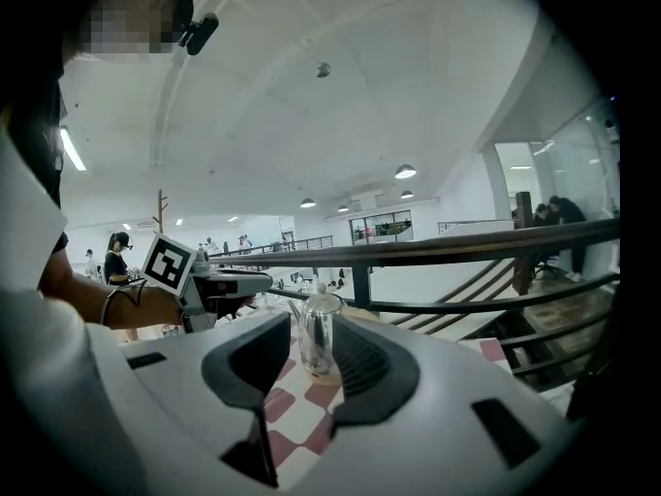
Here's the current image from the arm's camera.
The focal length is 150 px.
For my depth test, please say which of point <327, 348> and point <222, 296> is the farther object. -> point <327, 348>
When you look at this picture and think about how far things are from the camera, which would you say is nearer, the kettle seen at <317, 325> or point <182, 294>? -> point <182, 294>
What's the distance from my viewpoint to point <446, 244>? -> about 0.336 m
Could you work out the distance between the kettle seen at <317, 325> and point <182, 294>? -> about 0.254 m
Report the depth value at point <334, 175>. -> about 4.773 m
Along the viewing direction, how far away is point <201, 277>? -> about 0.174 m
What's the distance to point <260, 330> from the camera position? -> about 0.079 m
